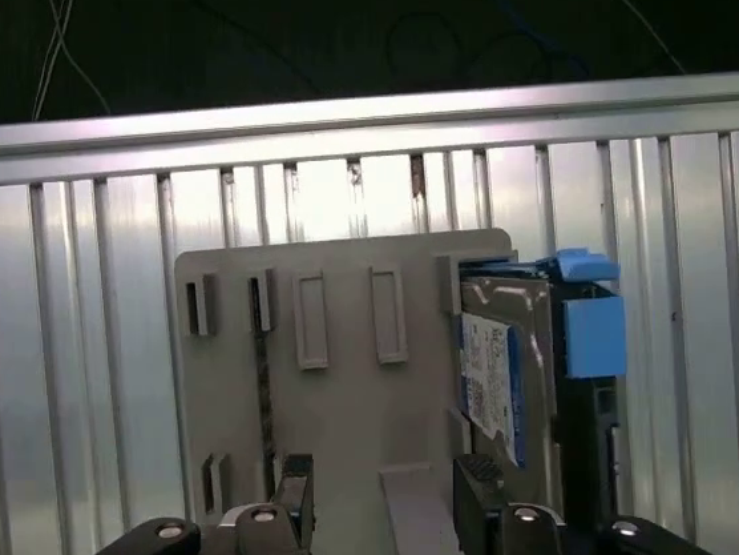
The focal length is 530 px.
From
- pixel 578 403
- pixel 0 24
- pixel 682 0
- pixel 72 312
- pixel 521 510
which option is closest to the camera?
pixel 521 510

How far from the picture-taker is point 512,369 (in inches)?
8.60

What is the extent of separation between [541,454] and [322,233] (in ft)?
0.618

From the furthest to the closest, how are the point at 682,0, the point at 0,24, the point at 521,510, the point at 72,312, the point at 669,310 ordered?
the point at 682,0
the point at 0,24
the point at 669,310
the point at 72,312
the point at 521,510

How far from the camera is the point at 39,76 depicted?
1125 mm

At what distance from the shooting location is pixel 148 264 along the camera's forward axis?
0.326 metres

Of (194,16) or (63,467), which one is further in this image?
(194,16)

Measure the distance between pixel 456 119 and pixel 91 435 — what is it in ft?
1.004

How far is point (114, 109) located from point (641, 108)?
3.652 feet

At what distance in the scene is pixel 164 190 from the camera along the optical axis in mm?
329

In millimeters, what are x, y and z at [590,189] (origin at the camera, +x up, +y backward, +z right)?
(56, -340, 141)

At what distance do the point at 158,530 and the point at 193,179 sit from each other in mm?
257

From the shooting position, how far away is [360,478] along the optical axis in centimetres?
32.6

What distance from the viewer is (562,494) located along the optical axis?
0.182 metres

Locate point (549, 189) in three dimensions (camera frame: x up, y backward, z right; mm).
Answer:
(56, -341, 115)

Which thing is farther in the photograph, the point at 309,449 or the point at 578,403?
the point at 309,449

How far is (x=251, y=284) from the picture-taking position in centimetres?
29.9

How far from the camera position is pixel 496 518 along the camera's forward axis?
11.7 centimetres

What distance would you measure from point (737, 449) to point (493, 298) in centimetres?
23.3

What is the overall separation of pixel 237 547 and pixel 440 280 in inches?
9.10

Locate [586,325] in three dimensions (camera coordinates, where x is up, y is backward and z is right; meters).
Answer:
(-0.016, -0.176, 0.072)

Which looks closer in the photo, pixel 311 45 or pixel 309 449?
pixel 309 449

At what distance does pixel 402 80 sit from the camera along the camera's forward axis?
3.815 feet
